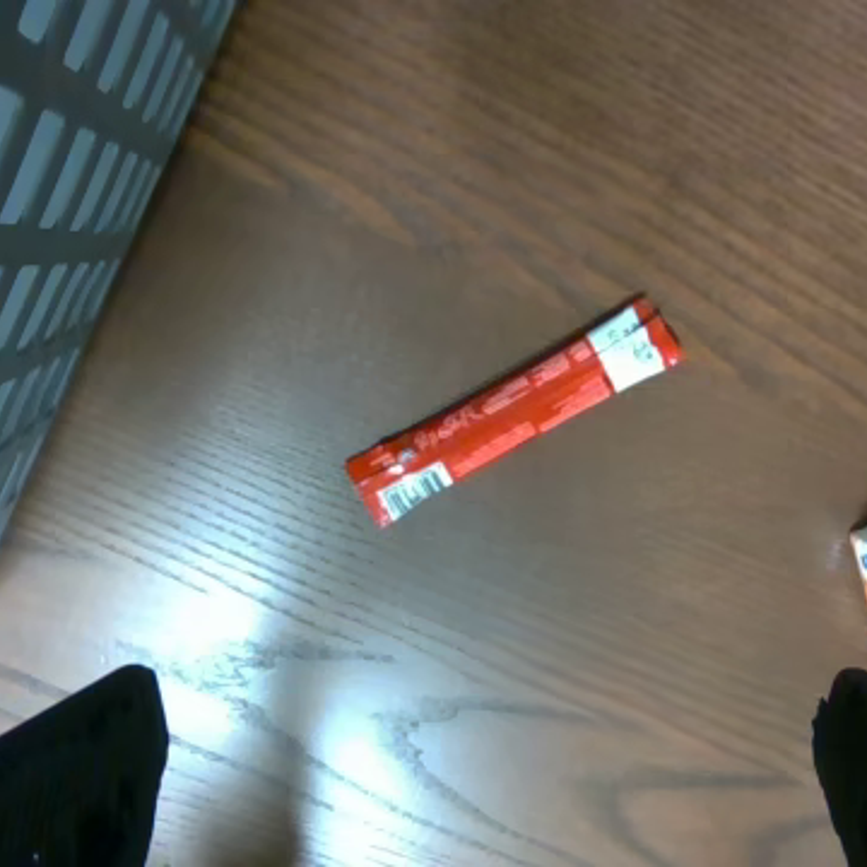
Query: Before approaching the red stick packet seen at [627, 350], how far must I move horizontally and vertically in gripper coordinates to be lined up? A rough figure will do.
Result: Shift 6 cm right and 5 cm down.
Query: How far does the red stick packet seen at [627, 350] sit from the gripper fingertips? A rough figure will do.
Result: The gap is 28 cm.
